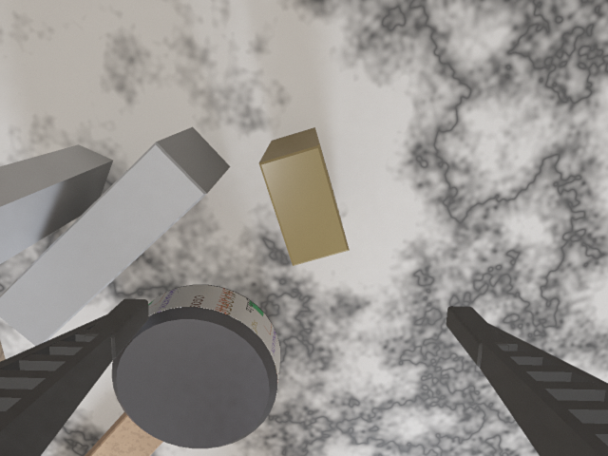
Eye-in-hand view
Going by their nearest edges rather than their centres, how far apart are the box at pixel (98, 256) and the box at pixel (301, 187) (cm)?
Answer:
2.4 centimetres.
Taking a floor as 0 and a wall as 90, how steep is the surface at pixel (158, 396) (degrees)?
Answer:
0°.
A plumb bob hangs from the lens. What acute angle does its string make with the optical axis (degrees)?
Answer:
18°.
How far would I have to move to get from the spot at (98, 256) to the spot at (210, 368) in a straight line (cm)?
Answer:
8.2 centimetres.
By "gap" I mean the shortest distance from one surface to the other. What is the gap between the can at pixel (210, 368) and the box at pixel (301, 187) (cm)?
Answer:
5.2 centimetres.
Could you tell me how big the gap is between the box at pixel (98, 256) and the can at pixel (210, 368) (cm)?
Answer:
2.4 centimetres.
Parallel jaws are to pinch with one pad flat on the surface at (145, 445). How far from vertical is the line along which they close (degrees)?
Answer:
0°.
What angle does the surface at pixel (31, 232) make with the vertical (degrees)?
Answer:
0°.
